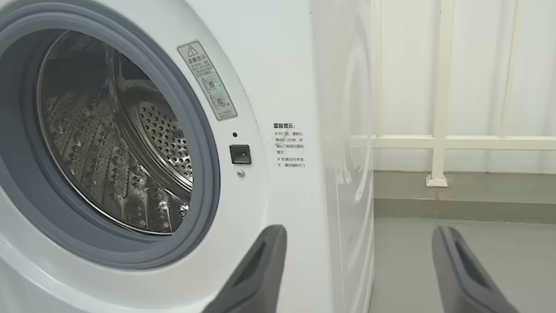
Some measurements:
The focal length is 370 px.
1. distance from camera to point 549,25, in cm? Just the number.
106.9
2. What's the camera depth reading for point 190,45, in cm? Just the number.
41.2
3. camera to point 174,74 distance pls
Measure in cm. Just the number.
43.0
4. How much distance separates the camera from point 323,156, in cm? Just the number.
38.4
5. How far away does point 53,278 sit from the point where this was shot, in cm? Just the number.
60.4
